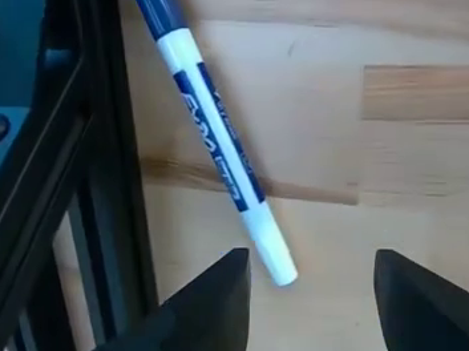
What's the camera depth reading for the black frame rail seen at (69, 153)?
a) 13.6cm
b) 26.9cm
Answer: a) 13.6cm
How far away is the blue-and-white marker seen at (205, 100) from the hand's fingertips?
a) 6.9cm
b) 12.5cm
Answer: a) 6.9cm
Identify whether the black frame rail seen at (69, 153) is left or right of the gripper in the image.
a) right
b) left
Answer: b) left
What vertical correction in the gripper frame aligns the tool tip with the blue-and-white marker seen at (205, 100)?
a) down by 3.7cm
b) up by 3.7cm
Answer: b) up by 3.7cm
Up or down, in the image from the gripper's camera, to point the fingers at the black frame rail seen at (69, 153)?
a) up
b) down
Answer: a) up
